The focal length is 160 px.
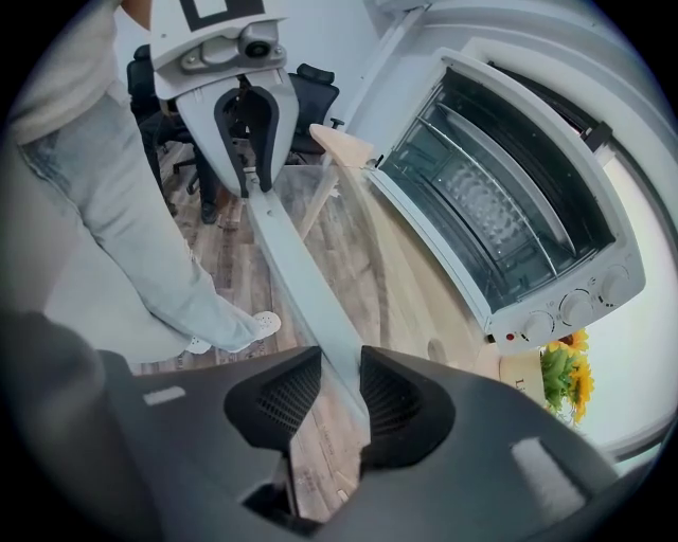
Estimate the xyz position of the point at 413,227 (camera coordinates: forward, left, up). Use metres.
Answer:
(0.247, -0.121, 0.070)

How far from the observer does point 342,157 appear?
12.37 inches

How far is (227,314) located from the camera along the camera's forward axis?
0.50m

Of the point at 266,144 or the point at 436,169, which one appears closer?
the point at 266,144

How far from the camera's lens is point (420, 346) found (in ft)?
0.48

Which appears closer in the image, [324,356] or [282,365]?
[282,365]

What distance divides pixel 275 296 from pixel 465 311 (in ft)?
2.68

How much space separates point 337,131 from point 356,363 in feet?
2.04

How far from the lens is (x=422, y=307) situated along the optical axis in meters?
0.18

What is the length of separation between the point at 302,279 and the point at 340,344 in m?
0.06

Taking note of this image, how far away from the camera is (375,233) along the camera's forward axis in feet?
0.69

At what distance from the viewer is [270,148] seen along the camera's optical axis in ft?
0.37

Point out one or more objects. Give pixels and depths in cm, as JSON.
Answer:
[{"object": "bar", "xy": [298, 265], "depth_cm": 13.1}]

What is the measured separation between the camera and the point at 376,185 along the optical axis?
28.6 cm

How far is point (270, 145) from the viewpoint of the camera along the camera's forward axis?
0.11m

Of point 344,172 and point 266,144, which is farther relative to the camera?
point 344,172

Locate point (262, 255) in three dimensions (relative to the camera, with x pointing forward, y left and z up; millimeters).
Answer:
(892, 468, 79)

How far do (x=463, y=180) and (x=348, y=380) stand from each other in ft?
1.65
